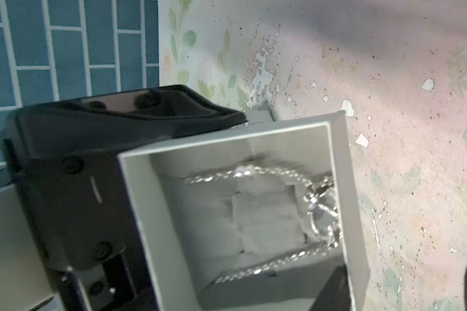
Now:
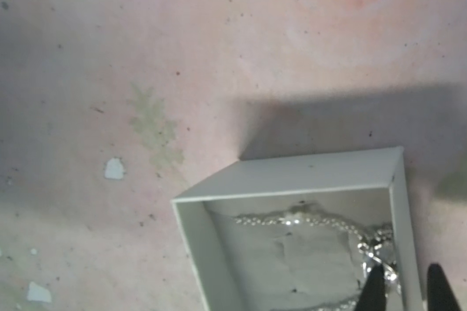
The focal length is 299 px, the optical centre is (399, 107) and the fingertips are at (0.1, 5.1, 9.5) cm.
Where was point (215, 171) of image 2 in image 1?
out of view
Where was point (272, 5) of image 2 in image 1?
out of view
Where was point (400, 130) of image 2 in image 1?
out of view
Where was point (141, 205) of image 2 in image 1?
[434, 107]
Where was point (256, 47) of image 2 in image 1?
out of view
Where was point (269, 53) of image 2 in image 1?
out of view
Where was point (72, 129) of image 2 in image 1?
[415, 59]
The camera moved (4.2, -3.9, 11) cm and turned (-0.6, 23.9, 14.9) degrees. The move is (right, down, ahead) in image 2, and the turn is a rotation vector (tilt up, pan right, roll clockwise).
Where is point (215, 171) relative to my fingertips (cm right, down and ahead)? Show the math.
In image 1: out of view, so can't triangulate
Estimated depth ≈ 12.8 cm
Right of the camera = (x - centre x) × depth / focal length = (215 - 399) × 12.8 / 299 = -7.9 cm
Down from the camera = (y - centre y) × depth / focal length = (171 - 107) × 12.8 / 299 = 2.7 cm
Offset = (right, down, depth) - fingertips = (-7.9, 2.7, 12.8) - (0.1, 5.1, 9.5) = (-8.0, -2.4, 3.3) cm
Would the fingertips close on that exact spot? no
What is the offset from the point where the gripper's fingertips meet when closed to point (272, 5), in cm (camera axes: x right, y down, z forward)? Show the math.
In image 1: out of view, so can't triangulate
Estimated depth ≈ 11.0 cm
Right of the camera ≈ -4.7 cm
Down from the camera ≈ -3.5 cm
Offset = (right, down, depth) - fingertips = (-4.7, -3.5, 11.0) - (0.1, 5.1, 9.5) = (-4.8, -8.6, 1.5) cm
Would the fingertips close on that exact spot? no
